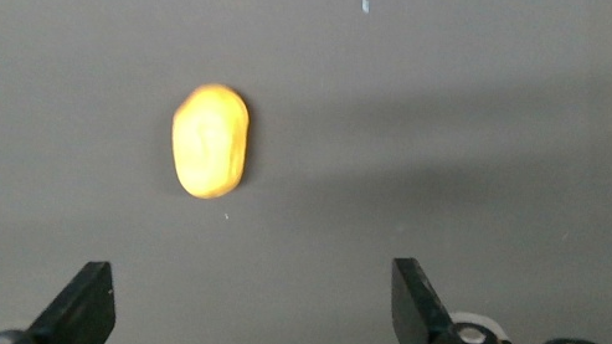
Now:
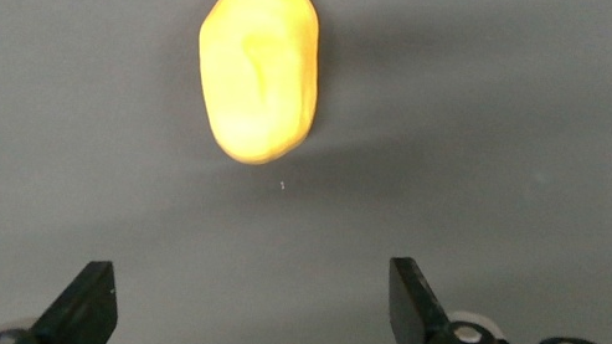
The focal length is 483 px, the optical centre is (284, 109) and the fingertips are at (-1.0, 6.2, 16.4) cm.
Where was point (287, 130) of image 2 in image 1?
[220, 180]
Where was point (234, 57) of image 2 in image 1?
[190, 135]
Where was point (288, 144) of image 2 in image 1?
[221, 189]
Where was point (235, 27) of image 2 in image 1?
[192, 118]
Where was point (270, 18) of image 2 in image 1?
[214, 114]
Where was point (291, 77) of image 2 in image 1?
[224, 150]
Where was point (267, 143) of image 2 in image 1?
[208, 187]
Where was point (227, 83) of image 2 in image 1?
[185, 150]
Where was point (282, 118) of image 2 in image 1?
[217, 174]
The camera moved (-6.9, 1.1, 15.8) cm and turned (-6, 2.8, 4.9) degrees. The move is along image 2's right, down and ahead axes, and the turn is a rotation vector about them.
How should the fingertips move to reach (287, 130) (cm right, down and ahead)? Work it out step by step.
In image 1: (220, 180)
Lens distortion: small
With the camera's turn undone = (220, 180) rotated by (6, -2.8, -4.9) degrees = (201, 135)
Shift in x = 201 - 287 = -86 px
Pixels from centre = 201 - 284 = -83 px
Depth = (focal length * move right - pixels from centre * move ahead) / shift = (483 * (-6.9) - (-83) * 15.8) / (-86) = (-3332.7 - (-1311.4)) / (-86) = -2021.3 / (-86) = 23.5 cm
Right of the camera = (x - centre x) * depth / focal length = (287 - 284) * 23.5 / 483 = 0.1 cm
Down from the camera = (y - centre y) * depth / focal length = (130 - 109) * 23.5 / 483 = 1.0 cm
From the fingertips = (right, down, depth) - fingertips = (0.1, 1.0, 23.5) - (-1.0, 6.2, 16.4) = (1.1, -5.2, 7.1) cm
Would the fingertips close on that exact spot? no
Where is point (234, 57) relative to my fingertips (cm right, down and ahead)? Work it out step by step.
In image 1: (190, 135)
Lens distortion: small
With the camera's turn undone = (190, 135) rotated by (6, -2.8, -4.9) degrees = (166, 93)
Shift in x = 166 - 234 = -68 px
Pixels from centre = 166 - 284 = -118 px
Depth = (focal length * move right - pixels from centre * move ahead) / shift = (483 * (-6.9) - (-118) * 15.8) / (-68) = (-3332.7 - (-1864.4)) / (-68) = -1468.3 / (-68) = 21.6 cm
Right of the camera = (x - centre x) * depth / focal length = (234 - 284) * 21.6 / 483 = -2.2 cm
Down from the camera = (y - centre y) * depth / focal length = (57 - 109) * 21.6 / 483 = -2.3 cm
From the fingertips = (right, down, depth) - fingertips = (-2.2, -2.3, 21.6) - (-1.0, 6.2, 16.4) = (-1.2, -8.5, 5.2) cm
Would the fingertips close on that exact spot? no
